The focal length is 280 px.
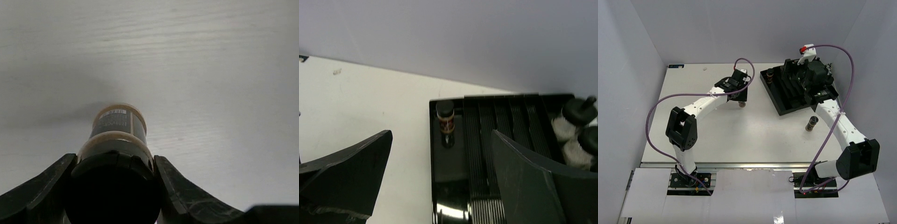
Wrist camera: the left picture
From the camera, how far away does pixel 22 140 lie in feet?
0.803

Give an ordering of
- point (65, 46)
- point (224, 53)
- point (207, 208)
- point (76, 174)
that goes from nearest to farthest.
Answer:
point (207, 208) < point (76, 174) < point (65, 46) < point (224, 53)

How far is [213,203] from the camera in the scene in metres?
0.083

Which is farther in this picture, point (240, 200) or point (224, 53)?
point (240, 200)

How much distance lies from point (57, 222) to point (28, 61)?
177mm

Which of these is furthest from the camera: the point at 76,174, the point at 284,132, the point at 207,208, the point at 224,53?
the point at 284,132

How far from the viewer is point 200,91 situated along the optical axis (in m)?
0.262

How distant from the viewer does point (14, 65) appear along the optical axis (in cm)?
23.4

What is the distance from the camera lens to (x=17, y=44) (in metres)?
0.231

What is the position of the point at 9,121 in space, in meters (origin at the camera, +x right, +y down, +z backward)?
(-0.128, 0.009, -0.240)

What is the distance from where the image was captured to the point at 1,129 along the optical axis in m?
0.240

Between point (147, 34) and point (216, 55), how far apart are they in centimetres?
6.6

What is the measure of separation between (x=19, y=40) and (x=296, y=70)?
25.5 cm

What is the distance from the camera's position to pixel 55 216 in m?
0.095

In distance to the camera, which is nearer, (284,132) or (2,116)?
(2,116)

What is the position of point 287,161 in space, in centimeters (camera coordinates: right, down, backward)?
(14.0, 5.1, -28.8)

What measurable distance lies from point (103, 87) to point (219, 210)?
0.191 meters

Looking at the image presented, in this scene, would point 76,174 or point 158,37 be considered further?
point 158,37

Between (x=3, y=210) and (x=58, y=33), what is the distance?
7.69 inches

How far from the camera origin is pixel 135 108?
249mm

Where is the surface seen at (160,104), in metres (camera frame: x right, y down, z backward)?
(0.010, -0.006, -0.259)

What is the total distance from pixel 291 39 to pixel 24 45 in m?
0.240

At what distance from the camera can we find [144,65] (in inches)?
9.87
